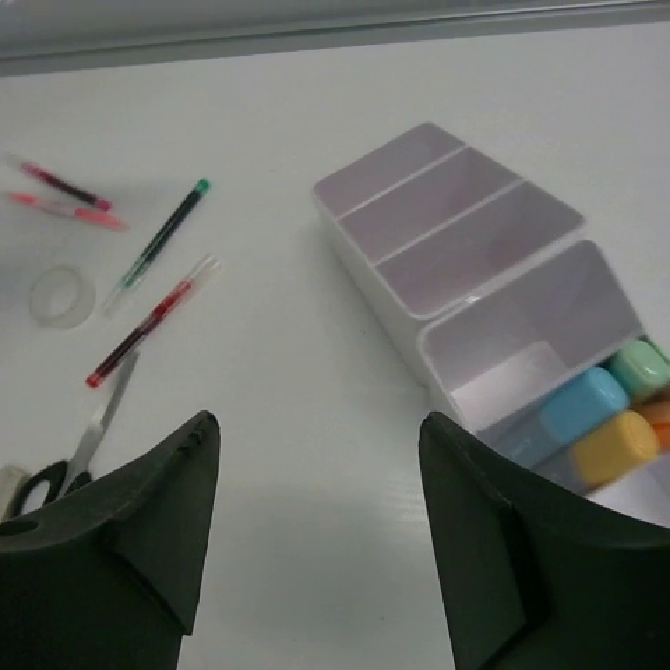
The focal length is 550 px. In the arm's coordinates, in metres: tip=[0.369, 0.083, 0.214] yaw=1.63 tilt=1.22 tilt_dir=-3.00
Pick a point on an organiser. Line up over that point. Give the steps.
Organiser: pixel (459, 231)
Spot straight below the gripper: (399, 499)
Error right in the image ≈ 0.049 m
Error up in the image ≈ 0.126 m
Image right, in the arm's axes = (cos(yaw), sin(yaw)) = (cos(1.63), sin(1.63)) = (-0.059, 0.998)
Image up, in the arm's axes = (-sin(yaw), cos(yaw)) = (-0.998, -0.059)
Move = error right × image right + error up × image up = 0.049 × (-0.059, 0.998) + 0.126 × (-0.998, -0.059) = (-0.129, 0.041) m
New position = tip + move = (0.369, 0.083) + (-0.129, 0.041) = (0.240, 0.124) m
Distance to move = √((-0.129)² + 0.041²) = 0.135 m
Already lined up (within 0.02 m)? 0.135 ≥ 0.02, so no
